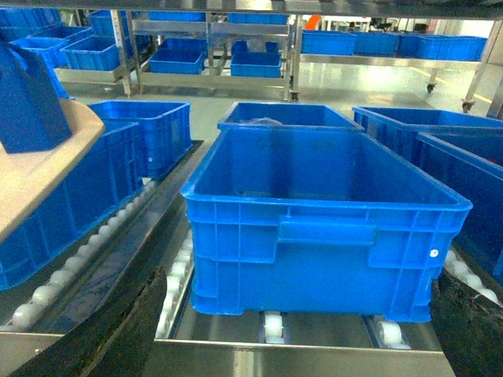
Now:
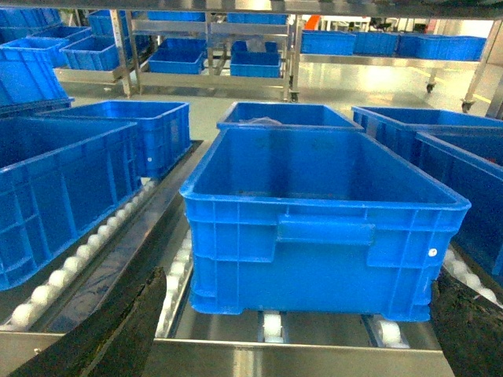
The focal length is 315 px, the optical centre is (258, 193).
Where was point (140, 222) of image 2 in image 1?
[141, 223]
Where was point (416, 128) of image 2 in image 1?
[416, 128]
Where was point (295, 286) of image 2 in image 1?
[296, 286]
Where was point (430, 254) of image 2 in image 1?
[431, 254]
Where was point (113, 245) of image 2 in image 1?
[114, 245]
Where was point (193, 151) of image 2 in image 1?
[194, 151]
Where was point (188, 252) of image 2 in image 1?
[189, 253]
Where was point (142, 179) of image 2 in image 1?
[143, 179]
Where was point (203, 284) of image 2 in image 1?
[204, 285]
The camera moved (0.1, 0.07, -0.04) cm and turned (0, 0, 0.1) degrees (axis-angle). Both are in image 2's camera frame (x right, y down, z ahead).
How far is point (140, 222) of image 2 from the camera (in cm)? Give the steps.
Same point in image 1: (141, 223)
Lens distortion: small
Without the rotation = (141, 223) rotated by (0, 0, -0.1) degrees = (141, 223)
Parallax in x = 141 - 140 = 1 px, too small to triangulate
Depth ~ 57.2 cm
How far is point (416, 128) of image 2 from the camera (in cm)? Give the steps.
Same point in image 1: (416, 128)
Lens distortion: small
Without the rotation = (416, 128) rotated by (0, 0, -0.1) degrees = (416, 128)
Parallax in x = 416 - 416 = 0 px, too small to triangulate
Depth ~ 74.0 cm
